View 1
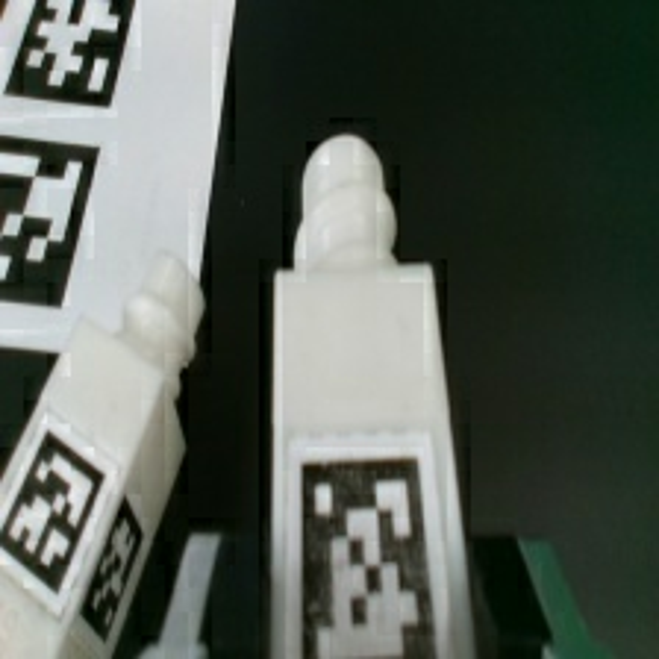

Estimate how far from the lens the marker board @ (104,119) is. 209 mm
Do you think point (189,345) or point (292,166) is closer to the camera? Point (189,345)
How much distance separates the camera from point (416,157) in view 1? 215 mm
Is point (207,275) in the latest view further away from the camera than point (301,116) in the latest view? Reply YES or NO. NO
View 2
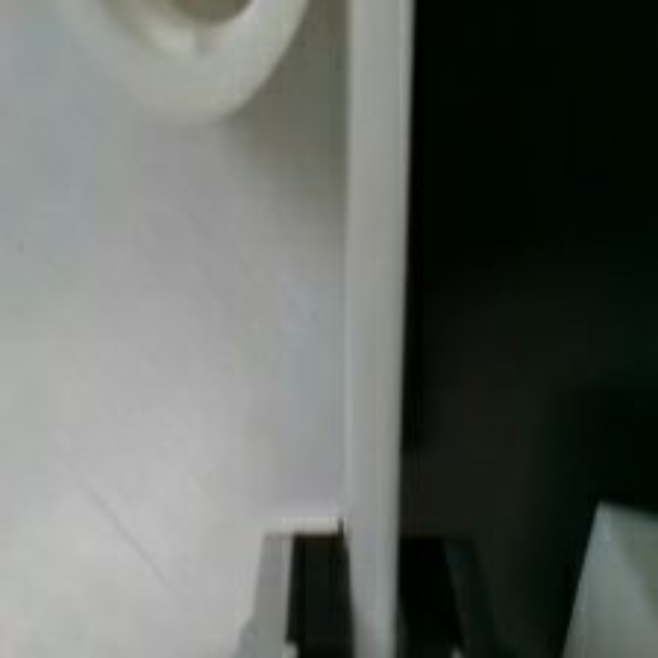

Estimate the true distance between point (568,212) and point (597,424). 28 mm
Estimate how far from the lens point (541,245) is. 92 mm
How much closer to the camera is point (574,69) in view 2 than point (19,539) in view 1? 36 mm
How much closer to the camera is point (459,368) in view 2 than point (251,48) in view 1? 134 mm
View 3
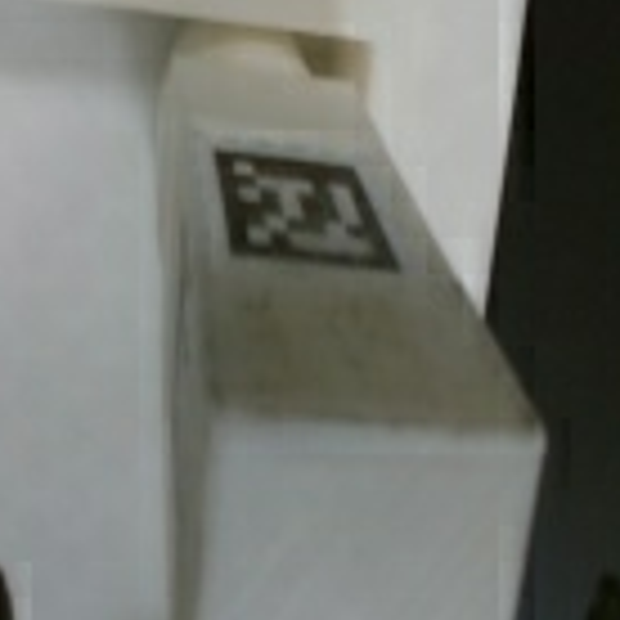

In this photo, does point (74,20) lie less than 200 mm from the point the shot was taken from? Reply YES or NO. YES
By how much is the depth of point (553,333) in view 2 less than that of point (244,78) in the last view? 23 mm
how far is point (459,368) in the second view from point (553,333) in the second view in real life 19 mm
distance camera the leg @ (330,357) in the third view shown 69 mm
